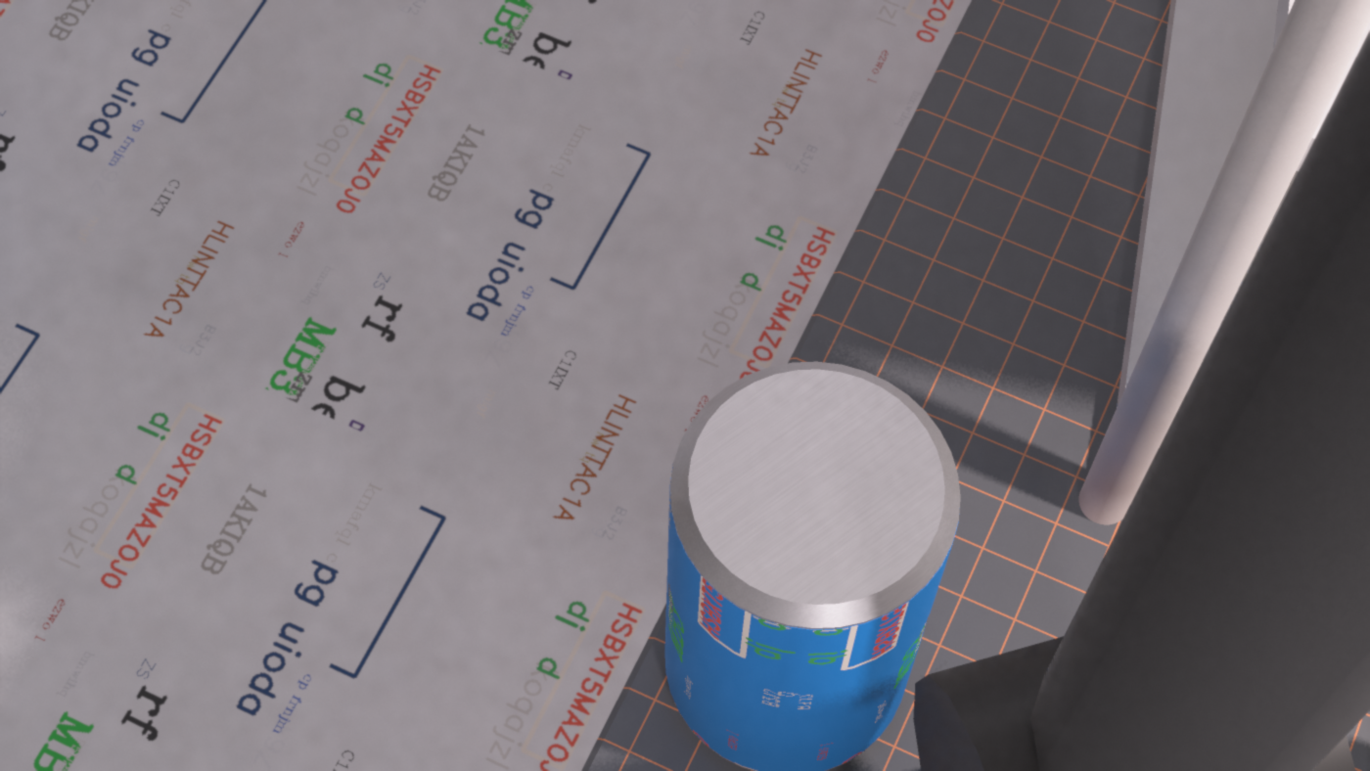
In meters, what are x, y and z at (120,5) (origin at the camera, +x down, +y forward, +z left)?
(-0.258, 1.540, 0.383)

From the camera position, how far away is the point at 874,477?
512 millimetres

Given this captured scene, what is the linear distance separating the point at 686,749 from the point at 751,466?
0.13 meters

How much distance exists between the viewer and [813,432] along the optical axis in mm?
517

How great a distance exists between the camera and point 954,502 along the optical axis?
20.19 inches

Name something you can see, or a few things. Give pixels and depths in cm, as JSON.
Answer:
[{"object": "can", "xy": [803, 563], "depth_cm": 50.3}]

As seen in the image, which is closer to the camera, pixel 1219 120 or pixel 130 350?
pixel 1219 120

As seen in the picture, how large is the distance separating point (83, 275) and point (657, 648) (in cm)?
91.9

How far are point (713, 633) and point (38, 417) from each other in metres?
0.96

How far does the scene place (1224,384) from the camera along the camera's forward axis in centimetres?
29.4

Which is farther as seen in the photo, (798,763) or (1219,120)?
(1219,120)

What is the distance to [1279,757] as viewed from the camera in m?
0.36

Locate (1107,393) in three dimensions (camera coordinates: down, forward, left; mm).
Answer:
(2, 659, -123)

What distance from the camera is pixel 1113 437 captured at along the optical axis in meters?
0.60

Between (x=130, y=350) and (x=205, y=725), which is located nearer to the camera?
(x=205, y=725)

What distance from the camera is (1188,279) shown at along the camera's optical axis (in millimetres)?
519

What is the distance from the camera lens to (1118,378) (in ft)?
2.17

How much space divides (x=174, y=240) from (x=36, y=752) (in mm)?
344
